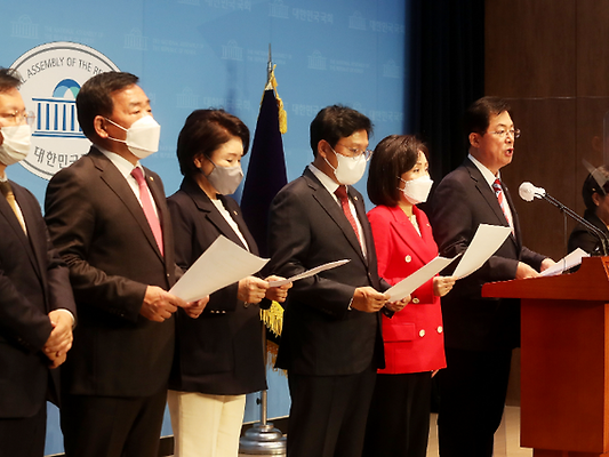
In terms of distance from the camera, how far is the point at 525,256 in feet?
12.4

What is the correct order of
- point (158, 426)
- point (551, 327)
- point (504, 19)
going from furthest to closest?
point (504, 19)
point (551, 327)
point (158, 426)

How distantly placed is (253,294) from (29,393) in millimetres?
811

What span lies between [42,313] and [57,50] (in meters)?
2.45

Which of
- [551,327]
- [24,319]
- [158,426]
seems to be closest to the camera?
[24,319]

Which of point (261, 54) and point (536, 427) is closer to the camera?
point (536, 427)

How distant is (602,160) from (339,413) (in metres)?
1.51

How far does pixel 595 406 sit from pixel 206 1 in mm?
3280

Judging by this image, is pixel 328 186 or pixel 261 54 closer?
pixel 328 186

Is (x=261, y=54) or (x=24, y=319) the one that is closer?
(x=24, y=319)

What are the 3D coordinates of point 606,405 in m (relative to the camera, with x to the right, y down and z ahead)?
(1.07, 0.63, 3.09)

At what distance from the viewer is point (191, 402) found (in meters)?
2.83

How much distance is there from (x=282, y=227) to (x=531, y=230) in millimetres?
1247

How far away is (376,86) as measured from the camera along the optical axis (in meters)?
6.17

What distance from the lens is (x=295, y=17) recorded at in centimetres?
565

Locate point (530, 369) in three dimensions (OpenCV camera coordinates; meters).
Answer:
(0.86, 0.53, 3.29)

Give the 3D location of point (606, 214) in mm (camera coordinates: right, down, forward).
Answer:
(1240, -59, 3565)

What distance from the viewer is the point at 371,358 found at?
3.16 metres

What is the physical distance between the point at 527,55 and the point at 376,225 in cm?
345

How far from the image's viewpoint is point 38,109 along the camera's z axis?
14.3ft

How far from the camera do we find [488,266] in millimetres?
3542

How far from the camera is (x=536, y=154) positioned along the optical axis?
12.3 ft

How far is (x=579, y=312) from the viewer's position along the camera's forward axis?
10.3 feet
